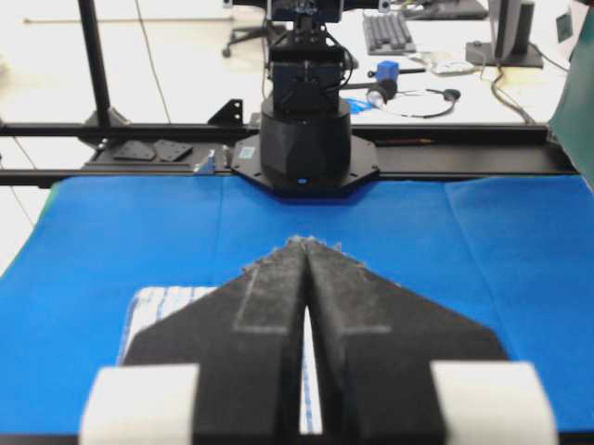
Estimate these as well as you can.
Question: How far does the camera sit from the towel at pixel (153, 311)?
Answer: 56.6 cm

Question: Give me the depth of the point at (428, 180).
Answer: 82.6 cm

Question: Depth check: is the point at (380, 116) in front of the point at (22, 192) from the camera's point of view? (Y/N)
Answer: N

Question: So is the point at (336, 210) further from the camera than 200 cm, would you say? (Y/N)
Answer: N

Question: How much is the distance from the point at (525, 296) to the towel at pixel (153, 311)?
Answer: 36.5 cm

